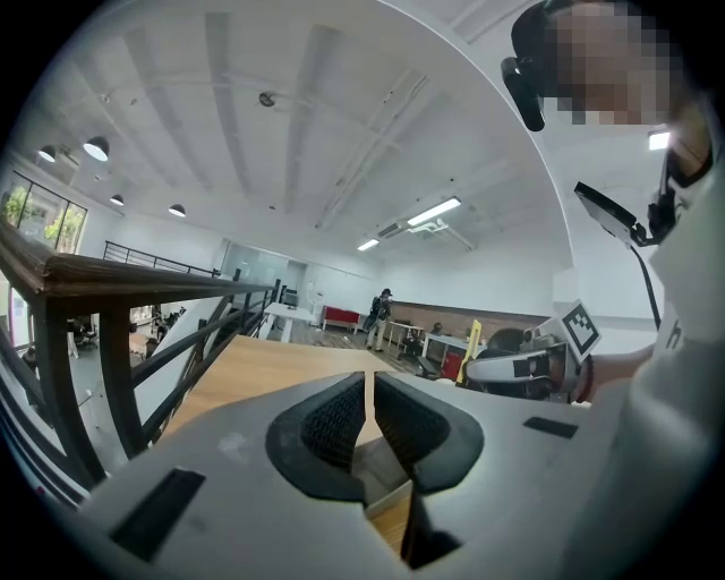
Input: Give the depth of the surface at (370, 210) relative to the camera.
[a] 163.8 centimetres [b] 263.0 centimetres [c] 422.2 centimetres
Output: [c] 422.2 centimetres
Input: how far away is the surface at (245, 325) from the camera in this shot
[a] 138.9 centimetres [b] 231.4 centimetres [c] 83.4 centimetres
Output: [a] 138.9 centimetres
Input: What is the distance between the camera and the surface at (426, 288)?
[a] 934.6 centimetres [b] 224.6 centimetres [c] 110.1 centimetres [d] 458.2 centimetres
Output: [d] 458.2 centimetres
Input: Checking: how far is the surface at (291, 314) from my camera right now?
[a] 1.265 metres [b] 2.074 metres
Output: [b] 2.074 metres
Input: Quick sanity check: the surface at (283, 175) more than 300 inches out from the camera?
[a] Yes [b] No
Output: [b] No
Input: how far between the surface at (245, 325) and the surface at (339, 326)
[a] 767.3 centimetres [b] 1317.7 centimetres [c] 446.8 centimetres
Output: [c] 446.8 centimetres
